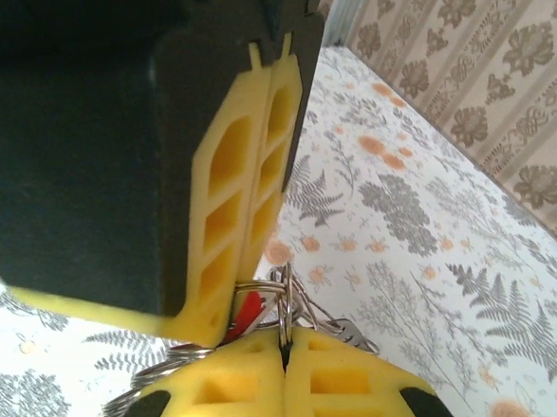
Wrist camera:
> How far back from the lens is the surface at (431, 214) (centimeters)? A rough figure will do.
Its depth is about 47 cm.
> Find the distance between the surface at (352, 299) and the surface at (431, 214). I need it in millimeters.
Estimated: 185 mm.
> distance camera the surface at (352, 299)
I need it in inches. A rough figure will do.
About 14 in.
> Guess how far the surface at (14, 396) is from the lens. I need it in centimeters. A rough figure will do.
It's roughly 25 cm from the lens.
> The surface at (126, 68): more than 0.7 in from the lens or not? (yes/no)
Yes.
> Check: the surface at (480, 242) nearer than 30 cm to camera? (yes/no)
No.
